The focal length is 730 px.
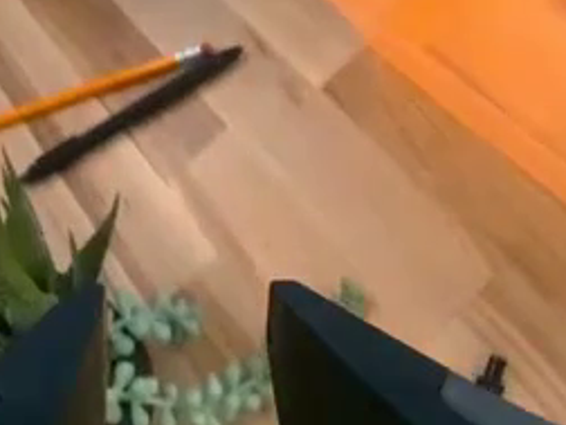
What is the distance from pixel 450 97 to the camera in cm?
34.2

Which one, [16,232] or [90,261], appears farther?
[90,261]

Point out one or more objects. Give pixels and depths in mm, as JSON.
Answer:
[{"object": "pen", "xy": [135, 113], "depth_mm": 386}, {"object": "pencil", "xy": [66, 97], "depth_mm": 404}]

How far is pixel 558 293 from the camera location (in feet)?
1.02

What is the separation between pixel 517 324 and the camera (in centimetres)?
31.1

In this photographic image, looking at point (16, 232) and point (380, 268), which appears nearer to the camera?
point (16, 232)

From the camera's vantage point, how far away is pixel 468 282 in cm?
31.9

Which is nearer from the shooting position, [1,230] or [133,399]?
[1,230]

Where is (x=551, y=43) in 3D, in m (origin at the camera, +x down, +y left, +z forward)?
(-0.072, -0.110, 0.337)

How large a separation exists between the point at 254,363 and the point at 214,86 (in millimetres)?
145

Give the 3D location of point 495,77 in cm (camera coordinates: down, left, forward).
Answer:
(-5.9, -8.9, 33.9)

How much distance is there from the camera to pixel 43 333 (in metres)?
0.08

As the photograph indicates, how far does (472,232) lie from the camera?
12.74 inches

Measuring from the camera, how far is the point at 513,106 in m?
0.33

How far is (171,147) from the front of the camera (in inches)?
14.83

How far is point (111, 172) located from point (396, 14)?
0.535 feet

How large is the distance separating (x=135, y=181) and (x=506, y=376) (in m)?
0.19

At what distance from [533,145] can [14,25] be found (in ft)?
1.01
